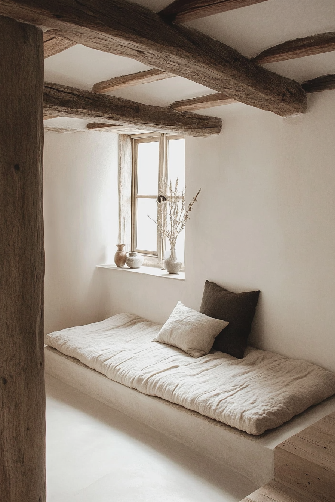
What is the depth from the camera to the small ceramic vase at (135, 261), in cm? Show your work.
Edge pixels: (126, 259), (143, 259)
Physical size parallel to the image plane ~ 20.1 cm
Apparent size = 143 - 126 = 17 px
Focal length ~ 440 px
Distance from the camera = focal length * physical size / apparent size = 440 * 20.1 / 17 = 520.2 cm
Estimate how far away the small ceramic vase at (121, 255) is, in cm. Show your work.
Edge pixels: (120, 243), (120, 267)
Physical size parallel to the image plane ~ 27.8 cm
Apparent size = 267 - 243 = 24 px
Distance from the camera = focal length * physical size / apparent size = 440 * 27.8 / 24 = 509.7 cm
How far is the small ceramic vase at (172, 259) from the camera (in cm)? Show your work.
Edge pixels: (170, 249), (181, 269)
Physical size parallel to the image plane ~ 22.9 cm
Apparent size = sqrt((181 - 170)**2 + (269 - 249)**2) = 23 px
Distance from the camera = focal length * physical size / apparent size = 440 * 22.9 / 23 = 438.1 cm
